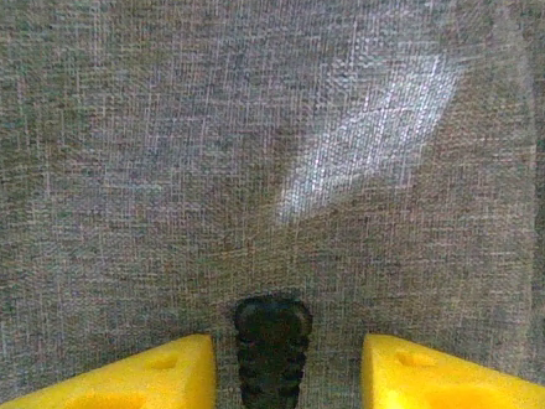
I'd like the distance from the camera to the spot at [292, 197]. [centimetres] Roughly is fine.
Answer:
9
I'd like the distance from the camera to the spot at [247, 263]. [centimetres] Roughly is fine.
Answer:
10
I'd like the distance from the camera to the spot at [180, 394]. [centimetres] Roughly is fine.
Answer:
7
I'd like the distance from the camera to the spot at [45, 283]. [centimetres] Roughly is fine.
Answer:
9
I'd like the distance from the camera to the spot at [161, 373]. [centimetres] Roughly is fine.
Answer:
8
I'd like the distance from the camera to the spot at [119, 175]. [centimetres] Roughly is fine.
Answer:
9
